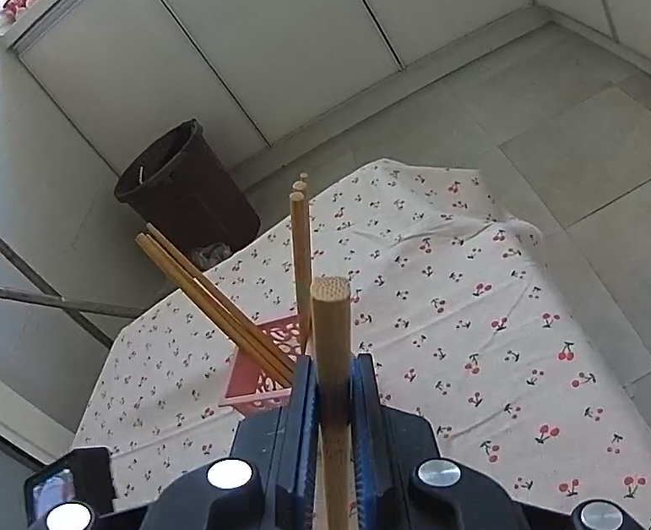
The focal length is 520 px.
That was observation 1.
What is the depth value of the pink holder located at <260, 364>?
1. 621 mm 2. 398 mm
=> 2.
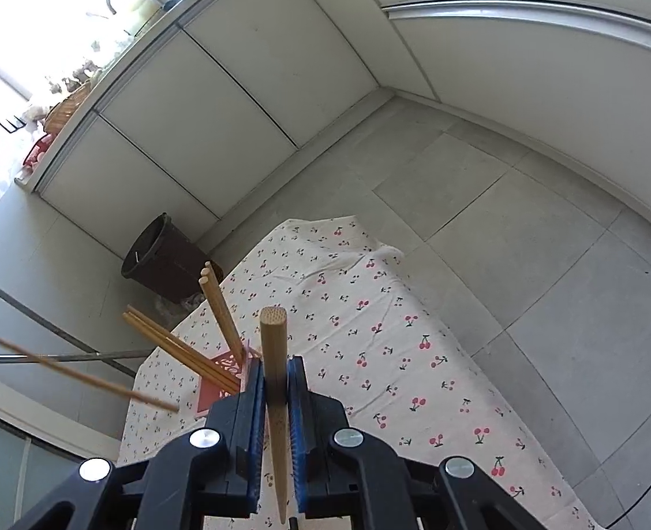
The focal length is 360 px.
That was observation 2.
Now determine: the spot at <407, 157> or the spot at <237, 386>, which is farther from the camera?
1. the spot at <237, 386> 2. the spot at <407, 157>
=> 2.
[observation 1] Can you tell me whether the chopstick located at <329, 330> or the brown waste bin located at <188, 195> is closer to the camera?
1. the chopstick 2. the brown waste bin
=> 1.
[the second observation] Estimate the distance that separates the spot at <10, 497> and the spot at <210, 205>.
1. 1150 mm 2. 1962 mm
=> 1.
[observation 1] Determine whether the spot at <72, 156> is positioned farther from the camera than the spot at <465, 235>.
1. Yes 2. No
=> 1.
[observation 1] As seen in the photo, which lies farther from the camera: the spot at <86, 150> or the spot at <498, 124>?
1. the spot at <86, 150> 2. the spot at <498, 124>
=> 1.
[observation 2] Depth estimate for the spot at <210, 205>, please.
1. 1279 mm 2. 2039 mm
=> 1.
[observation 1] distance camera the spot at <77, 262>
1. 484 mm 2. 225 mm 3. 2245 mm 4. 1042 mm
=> 4.
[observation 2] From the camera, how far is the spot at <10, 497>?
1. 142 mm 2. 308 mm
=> 2.
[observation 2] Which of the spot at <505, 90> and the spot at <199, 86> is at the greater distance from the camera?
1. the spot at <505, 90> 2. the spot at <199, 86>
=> 2.
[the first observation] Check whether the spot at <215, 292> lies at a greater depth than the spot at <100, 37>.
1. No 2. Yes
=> 1.
